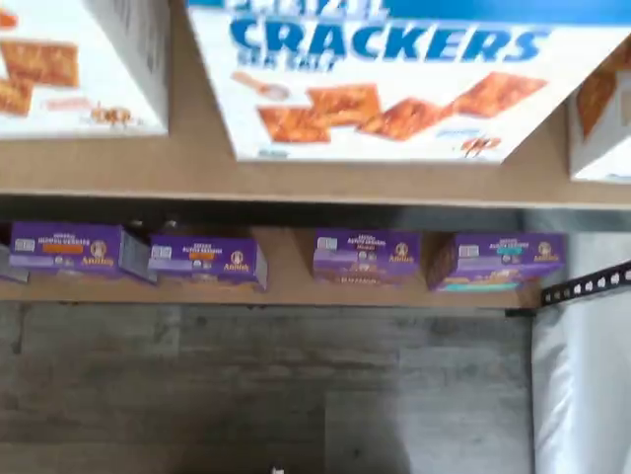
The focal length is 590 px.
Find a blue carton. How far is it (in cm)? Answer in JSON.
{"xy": [395, 89], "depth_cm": 23.0}
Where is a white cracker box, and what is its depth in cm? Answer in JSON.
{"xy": [599, 123], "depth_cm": 28.4}
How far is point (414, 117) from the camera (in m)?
0.255
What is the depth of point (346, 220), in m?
0.359
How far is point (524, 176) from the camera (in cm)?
31.8
